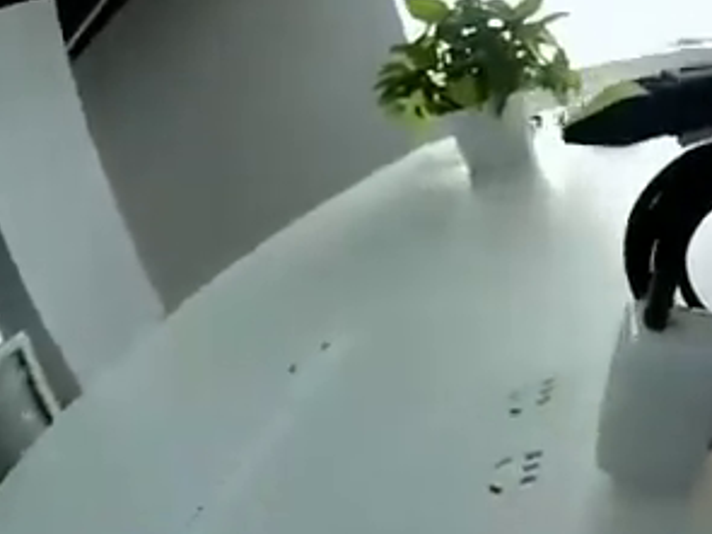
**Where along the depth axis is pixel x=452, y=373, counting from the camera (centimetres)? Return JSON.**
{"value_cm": 28.7}

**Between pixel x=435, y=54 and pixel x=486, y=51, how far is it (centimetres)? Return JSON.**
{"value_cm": 9.3}

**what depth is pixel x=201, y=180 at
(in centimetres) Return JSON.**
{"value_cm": 294.7}

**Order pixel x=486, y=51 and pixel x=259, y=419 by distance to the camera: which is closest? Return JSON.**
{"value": "pixel x=259, y=419"}

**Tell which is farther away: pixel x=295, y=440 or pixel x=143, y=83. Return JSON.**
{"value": "pixel x=143, y=83"}

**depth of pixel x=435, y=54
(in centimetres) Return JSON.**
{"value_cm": 84.8}

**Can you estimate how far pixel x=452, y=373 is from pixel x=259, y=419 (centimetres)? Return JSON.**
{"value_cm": 15.7}

